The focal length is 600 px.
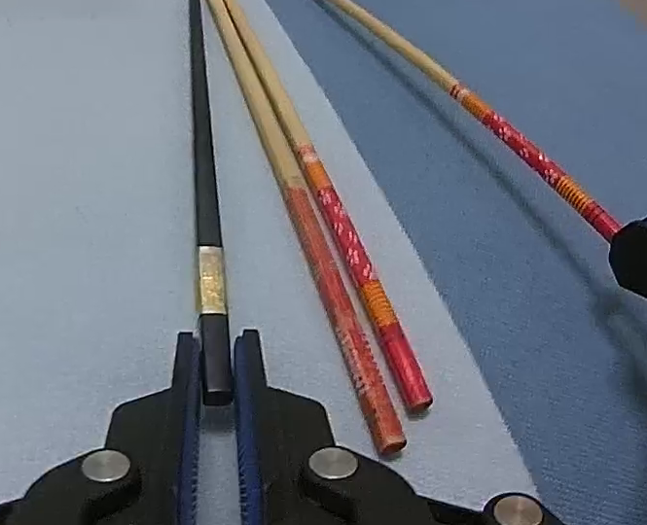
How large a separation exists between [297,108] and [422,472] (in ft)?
0.43

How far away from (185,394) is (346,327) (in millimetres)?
55

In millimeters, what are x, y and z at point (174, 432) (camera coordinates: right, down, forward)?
(-22, 27, 88)

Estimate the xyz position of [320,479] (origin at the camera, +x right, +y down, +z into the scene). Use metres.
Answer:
(0.000, 0.030, 0.079)

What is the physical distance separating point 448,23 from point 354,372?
19.7 centimetres

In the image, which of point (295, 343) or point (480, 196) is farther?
point (480, 196)

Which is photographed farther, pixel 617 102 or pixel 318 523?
pixel 617 102

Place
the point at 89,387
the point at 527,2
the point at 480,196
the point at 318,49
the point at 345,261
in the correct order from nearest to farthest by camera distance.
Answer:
the point at 89,387
the point at 345,261
the point at 480,196
the point at 318,49
the point at 527,2

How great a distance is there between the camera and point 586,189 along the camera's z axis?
205mm

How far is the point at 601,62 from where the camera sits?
0.28m

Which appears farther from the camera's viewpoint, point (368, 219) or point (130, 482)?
point (368, 219)

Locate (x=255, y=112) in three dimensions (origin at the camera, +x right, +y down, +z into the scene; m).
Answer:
(-0.022, -0.050, 0.195)

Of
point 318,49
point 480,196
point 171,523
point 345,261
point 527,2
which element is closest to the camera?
point 171,523

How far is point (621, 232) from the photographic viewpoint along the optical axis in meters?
0.15

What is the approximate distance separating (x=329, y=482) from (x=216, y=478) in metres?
0.05

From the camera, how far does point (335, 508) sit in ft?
0.25

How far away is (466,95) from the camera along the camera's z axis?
8.13 inches

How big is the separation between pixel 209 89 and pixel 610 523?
187 mm

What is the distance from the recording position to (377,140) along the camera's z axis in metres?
0.20

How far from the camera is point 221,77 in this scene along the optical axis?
0.690ft

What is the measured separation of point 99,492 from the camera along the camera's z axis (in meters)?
0.07

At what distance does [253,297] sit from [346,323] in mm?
25

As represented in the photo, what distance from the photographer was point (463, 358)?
0.15 meters
